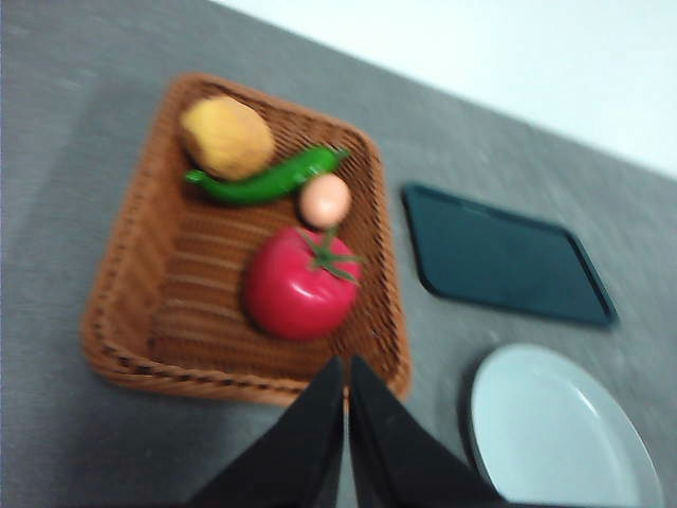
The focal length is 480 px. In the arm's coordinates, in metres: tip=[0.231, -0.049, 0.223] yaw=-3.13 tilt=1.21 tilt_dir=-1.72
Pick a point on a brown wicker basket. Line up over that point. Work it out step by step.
Brown wicker basket: pixel (136, 308)
Spot straight below the gripper: below the image
Gap right in the image ≈ -0.073 m
Gap up in the image ≈ 0.126 m
Image right, in the arm's axes = (cos(yaw), sin(yaw)) = (cos(-3.13), sin(-3.13)) = (-1.000, -0.012)
Image up, in the arm's axes = (-sin(yaw), cos(yaw)) = (0.012, -1.000)
Move = gap right * image right + gap up * image up = -0.073 * (-1.000, -0.012) + 0.126 * (0.012, -1.000) = (0.075, -0.125) m
Target = tip + move = (0.231, -0.049) + (0.075, -0.125) = (0.306, -0.174) m
Length of the move = sqrt(0.075^2 + (-0.125)^2) = 0.146 m
Lined up already (within 0.02 m)? 0.146 >= 0.02, so no
